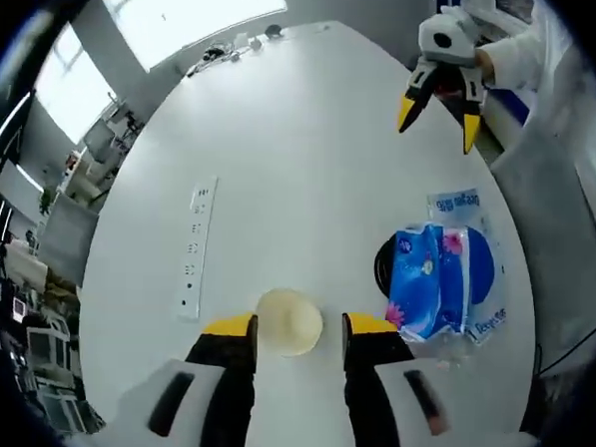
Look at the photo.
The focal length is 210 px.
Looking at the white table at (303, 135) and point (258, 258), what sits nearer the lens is point (258, 258).
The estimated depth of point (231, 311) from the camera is 28.7 cm.
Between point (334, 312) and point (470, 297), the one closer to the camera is point (470, 297).
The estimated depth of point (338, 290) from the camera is 26.7 cm.
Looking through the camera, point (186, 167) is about 47.5 cm away.
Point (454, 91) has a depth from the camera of 19.9 cm.
